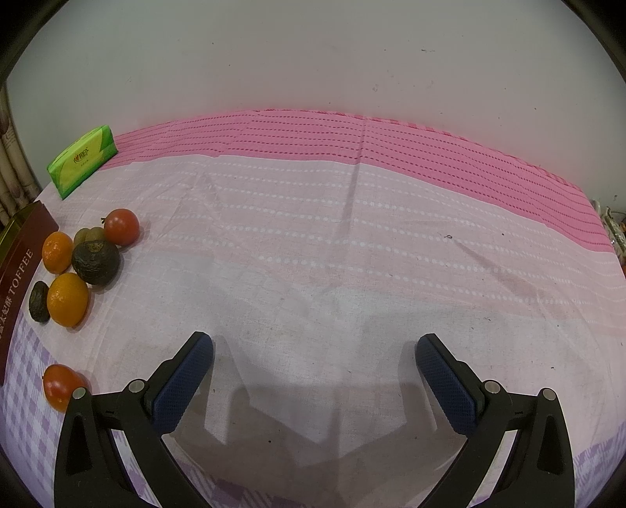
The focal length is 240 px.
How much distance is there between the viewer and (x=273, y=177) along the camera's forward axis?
0.20 meters

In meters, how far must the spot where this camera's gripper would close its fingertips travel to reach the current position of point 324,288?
0.02

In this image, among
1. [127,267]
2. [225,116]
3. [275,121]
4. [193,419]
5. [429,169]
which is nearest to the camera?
[193,419]

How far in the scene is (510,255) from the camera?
0.15 m

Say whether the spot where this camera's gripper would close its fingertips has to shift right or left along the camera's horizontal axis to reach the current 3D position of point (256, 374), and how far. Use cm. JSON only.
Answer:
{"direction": "left", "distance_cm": 2.9}

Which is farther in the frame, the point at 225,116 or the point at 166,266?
the point at 225,116

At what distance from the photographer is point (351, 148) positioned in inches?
9.08

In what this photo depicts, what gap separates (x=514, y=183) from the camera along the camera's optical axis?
21.9cm

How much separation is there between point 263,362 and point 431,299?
0.10 meters

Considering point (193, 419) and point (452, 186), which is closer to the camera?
point (193, 419)

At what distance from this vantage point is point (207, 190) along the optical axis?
0.19 m

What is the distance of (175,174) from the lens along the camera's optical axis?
0.697 ft

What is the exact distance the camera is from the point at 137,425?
0.136ft

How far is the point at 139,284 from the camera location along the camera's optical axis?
13.2 cm

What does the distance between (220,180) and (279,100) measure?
201 millimetres

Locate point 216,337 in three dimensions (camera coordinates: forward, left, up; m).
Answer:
(0.114, 0.051, -0.038)

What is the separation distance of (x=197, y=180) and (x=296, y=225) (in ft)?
0.39

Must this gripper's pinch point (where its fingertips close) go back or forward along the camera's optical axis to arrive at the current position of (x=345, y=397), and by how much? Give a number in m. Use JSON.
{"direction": "back", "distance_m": 0.032}

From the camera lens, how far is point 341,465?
0.08m

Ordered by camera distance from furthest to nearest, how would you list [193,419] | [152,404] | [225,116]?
[225,116] → [193,419] → [152,404]

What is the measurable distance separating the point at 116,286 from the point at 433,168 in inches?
12.01

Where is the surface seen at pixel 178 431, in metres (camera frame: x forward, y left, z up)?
(0.082, 0.066, -0.082)

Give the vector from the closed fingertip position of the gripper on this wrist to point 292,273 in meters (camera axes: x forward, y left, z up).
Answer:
(0.009, 0.014, 0.032)

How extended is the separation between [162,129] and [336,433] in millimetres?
479

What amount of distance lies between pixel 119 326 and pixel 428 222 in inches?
8.97

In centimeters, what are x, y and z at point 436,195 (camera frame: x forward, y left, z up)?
(18.7, -10.8, 6.1)

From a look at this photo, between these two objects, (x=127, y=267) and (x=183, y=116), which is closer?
(x=127, y=267)
